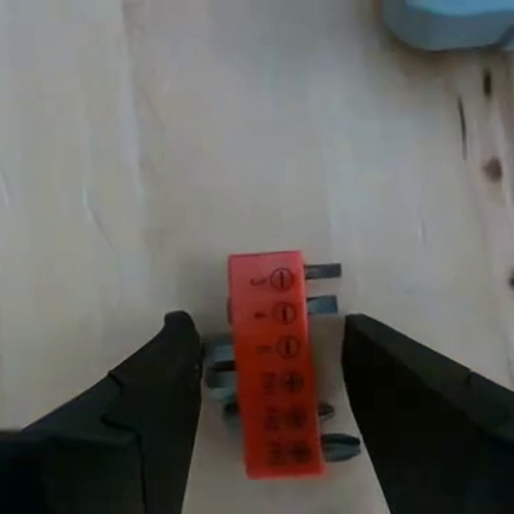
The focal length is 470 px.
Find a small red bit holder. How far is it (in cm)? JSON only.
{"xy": [276, 363], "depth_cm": 9.5}
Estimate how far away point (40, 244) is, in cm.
11.4
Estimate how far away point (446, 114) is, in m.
0.11
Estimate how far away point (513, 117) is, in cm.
10.7
